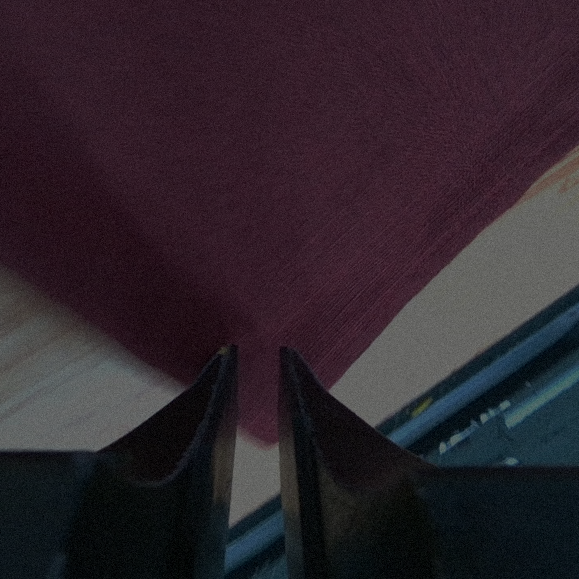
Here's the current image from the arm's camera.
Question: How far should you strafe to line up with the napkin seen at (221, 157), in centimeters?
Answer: left: 1.0

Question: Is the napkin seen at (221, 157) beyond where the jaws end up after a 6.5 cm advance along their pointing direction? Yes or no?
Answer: no

